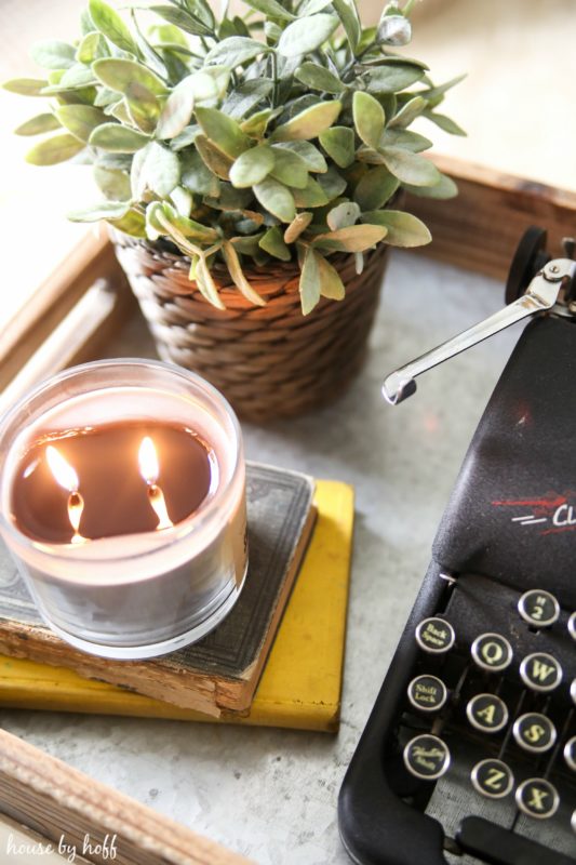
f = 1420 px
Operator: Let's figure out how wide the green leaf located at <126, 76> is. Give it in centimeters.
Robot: 1.2
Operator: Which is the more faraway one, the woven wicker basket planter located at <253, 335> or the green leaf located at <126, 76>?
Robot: woven wicker basket planter
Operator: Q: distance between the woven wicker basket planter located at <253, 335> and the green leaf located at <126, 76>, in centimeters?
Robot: 13.0
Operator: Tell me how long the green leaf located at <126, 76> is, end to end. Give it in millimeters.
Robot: 28
